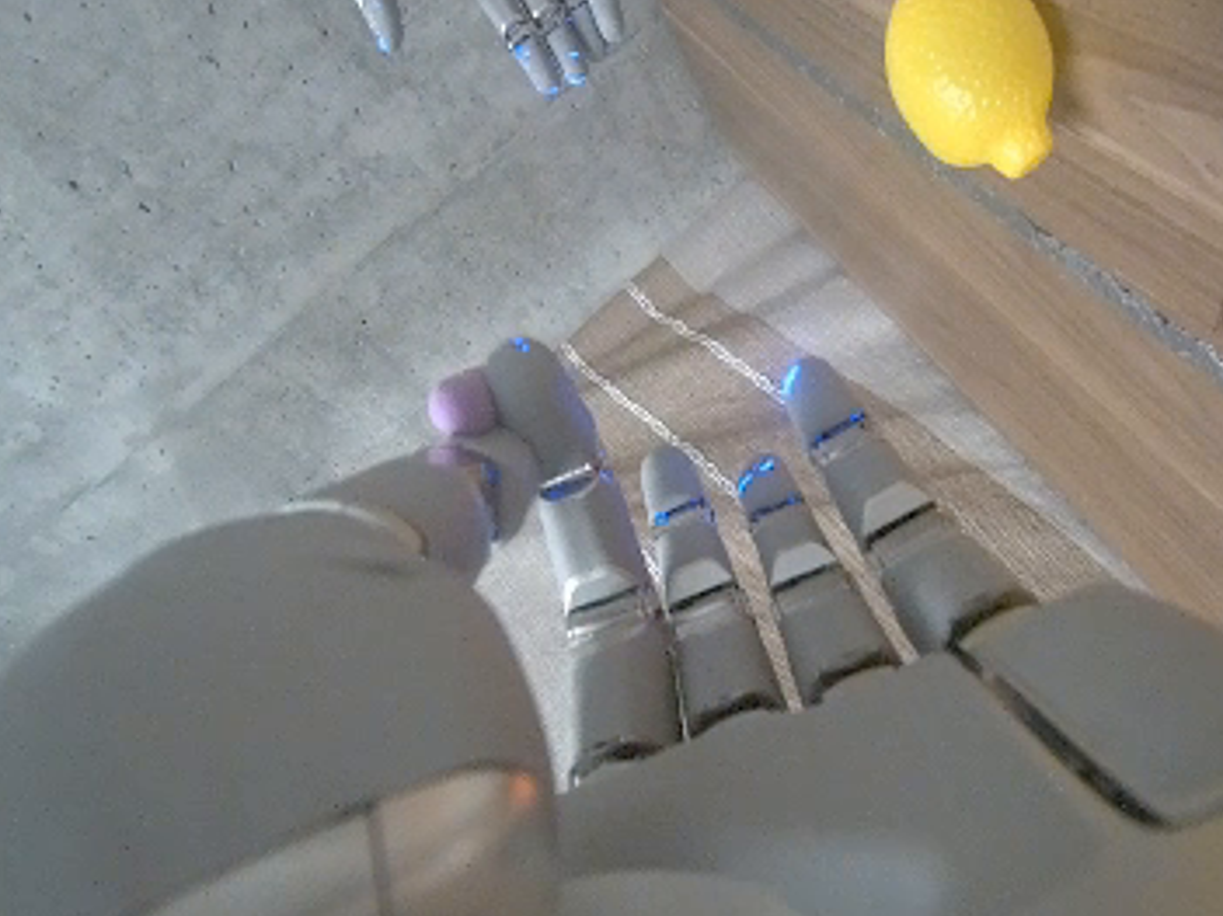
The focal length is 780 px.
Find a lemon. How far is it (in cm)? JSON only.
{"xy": [966, 36], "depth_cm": 27.9}
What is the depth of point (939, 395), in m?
0.664
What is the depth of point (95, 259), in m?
0.714
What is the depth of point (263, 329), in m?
0.828
